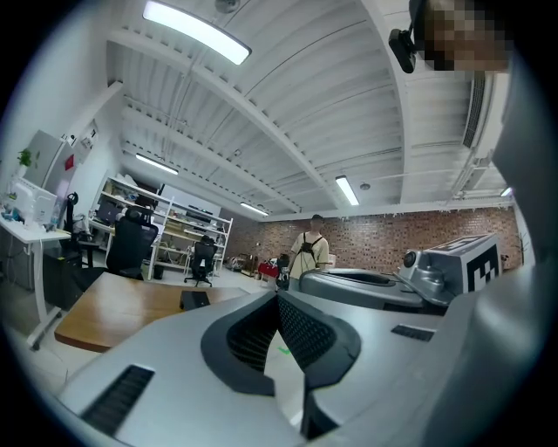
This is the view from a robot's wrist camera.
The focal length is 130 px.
Q: Find the real distance, not the image one, between the point at (211, 154) and the small dark slab seen at (193, 300). Give it in meters. Format: JSON
A: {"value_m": 2.97}
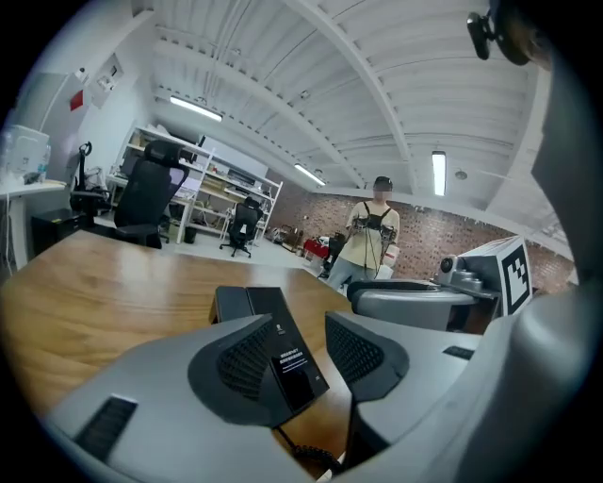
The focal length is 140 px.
Q: Find the real distance, not the image one, between the point at (334, 186) and the telephone seen at (252, 304). Give it in meters. Format: JSON
A: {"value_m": 5.08}
